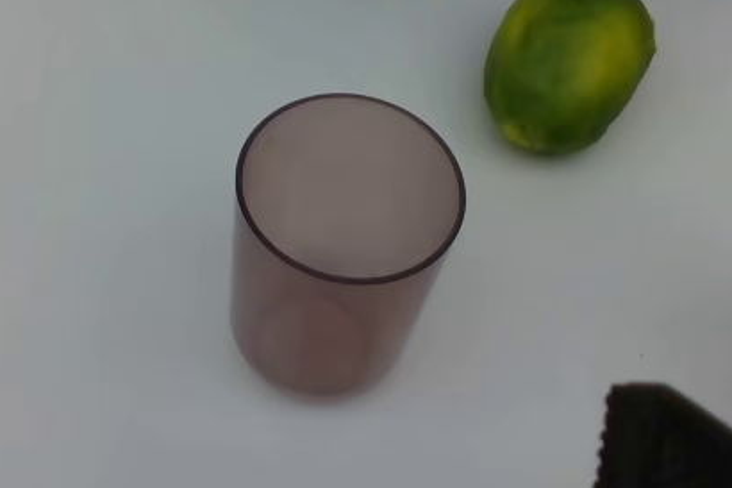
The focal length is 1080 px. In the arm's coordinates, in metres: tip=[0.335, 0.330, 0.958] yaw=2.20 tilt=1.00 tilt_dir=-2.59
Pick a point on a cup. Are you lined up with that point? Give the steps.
Cup: at (345, 235)
Where the gripper would land if lowered vertically: below the picture
Offset right in the picture: about 0.052 m
Offset up in the picture: about 0.149 m
Picture right, in the arm's axes = (cos(yaw), sin(yaw)) = (cos(2.20), sin(2.20)) = (-0.589, 0.808)
Picture up, in the arm's axes = (-sin(yaw), cos(yaw)) = (-0.808, -0.589)
Move = offset right * picture right + offset up * picture up = 0.052 * (-0.589, 0.808) + 0.149 * (-0.808, -0.589) = (-0.151, -0.046) m
Target = tip + move = (0.335, 0.330) + (-0.151, -0.046) = (0.184, 0.284) m
Distance to move = sqrt((-0.151)^2 + (-0.046)^2) = 0.158 m
Lined up (within 0.02 m)? 0.158 >= 0.02, so no
